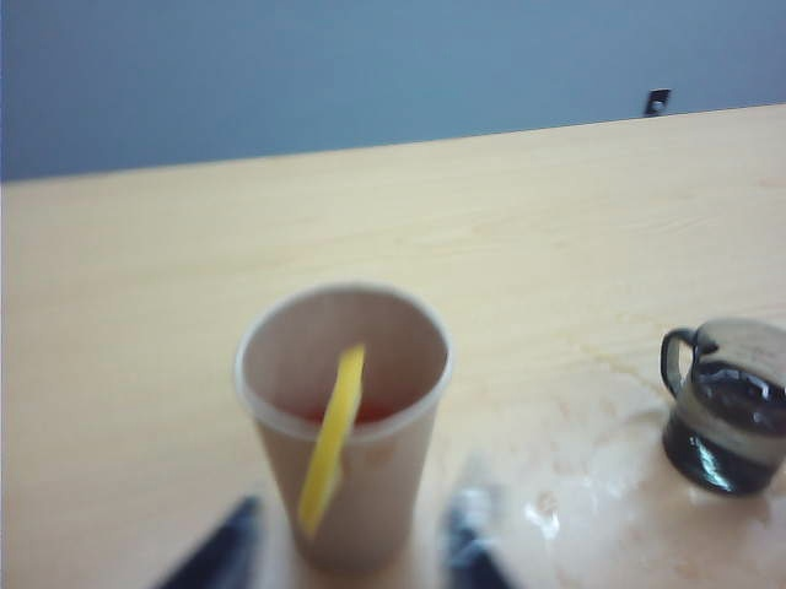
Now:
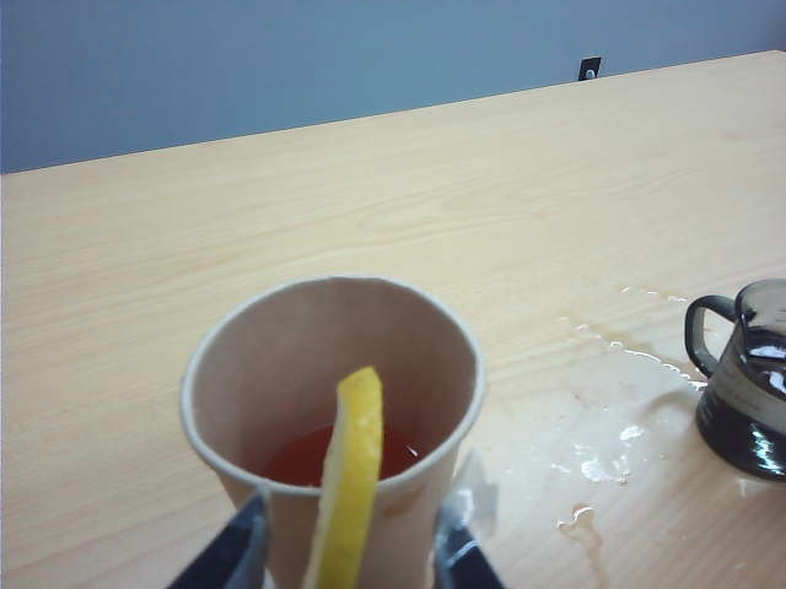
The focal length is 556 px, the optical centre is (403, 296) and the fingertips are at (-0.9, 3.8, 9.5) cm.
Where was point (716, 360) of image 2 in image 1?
[681, 384]
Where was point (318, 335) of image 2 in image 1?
[339, 329]
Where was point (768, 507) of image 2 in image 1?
[711, 515]
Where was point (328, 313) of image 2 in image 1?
[348, 314]
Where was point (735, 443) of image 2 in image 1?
[688, 458]
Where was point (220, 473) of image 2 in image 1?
[254, 420]
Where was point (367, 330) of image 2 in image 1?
[376, 329]
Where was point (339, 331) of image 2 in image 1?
[355, 328]
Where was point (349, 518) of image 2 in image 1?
[329, 446]
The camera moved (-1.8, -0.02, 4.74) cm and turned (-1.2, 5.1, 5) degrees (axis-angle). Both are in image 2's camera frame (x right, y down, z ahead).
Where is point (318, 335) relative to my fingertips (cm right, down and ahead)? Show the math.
Same point in image 1: (339, 329)
Lens distortion: small
Corrected for the turn = (339, 329) rotated by (1.2, -5.1, -5) degrees = (291, 325)
Parallax in x = 291 - 318 = -27 px
Pixels from centre = 291 - 403 = -112 px
Depth = (focal length * move right - pixels from centre * move ahead) / parallax = (556 * (-1.8) - (-112) * 4.74) / (-27) = (-1000.8 - (-530.88)) / (-27) = -469.92 / (-27) = 17.4 cm
Right of the camera = (x - centre x) * depth / focal length = (318 - 403) * 17.4 / 556 = -2.7 cm
Down from the camera = (y - centre y) * depth / focal length = (335 - 296) * 17.4 / 556 = 1.2 cm
Offset = (right, down, depth) - fingertips = (-2.7, 1.2, 17.4) - (-0.9, 3.8, 9.5) = (-1.8, -2.6, 7.9) cm
If I closed now, would that point be between the fingertips? no
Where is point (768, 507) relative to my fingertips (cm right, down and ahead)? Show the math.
Same point in image 1: (711, 515)
Lens distortion: small
Corrected for the turn = (711, 515) rotated by (1.2, -5.1, -5) degrees = (663, 468)
Parallax in x = 663 - 768 = -105 px
Pixels from centre = 663 - 403 = 260 px
Depth = (focal length * move right - pixels from centre * move ahead) / parallax = (556 * (-1.8) - 260 * 4.74) / (-105) = (-1000.8 - 1232.4) / (-105) = -2233.2 / (-105) = 21.3 cm
Right of the camera = (x - centre x) * depth / focal length = (768 - 403) * 21.3 / 556 = 14.0 cm
Down from the camera = (y - centre y) * depth / focal length = (507 - 296) * 21.3 / 556 = 8.1 cm
Offset = (right, down, depth) - fingertips = (14.0, 8.1, 21.3) - (-0.9, 3.8, 9.5) = (14.9, 4.3, 11.8) cm
If I closed now, would that point be between the fingertips? no
